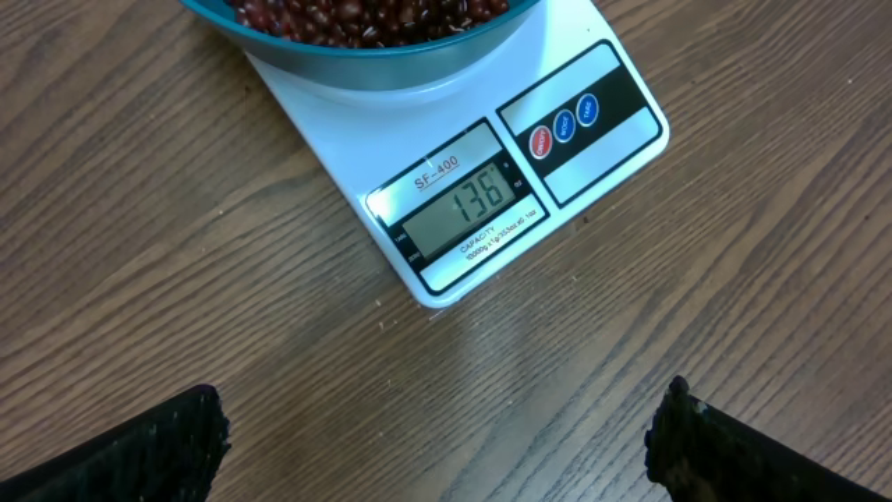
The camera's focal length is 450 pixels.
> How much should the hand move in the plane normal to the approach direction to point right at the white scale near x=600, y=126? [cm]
Right by 7.4 centimeters and up by 3.1 centimeters
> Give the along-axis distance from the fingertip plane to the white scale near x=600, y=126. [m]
About 0.153 meters
